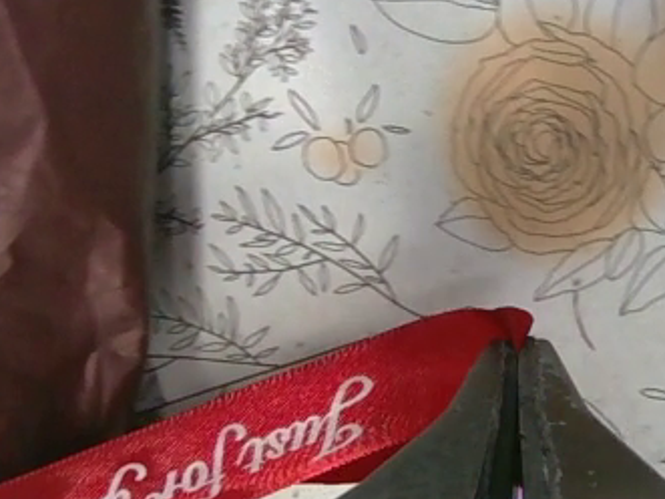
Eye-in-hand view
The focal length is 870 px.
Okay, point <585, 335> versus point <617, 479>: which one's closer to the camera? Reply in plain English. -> Point <617, 479> is nearer the lens.
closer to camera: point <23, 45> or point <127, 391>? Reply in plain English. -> Point <23, 45> is nearer.
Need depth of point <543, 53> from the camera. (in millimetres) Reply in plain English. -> Looks like 159mm.
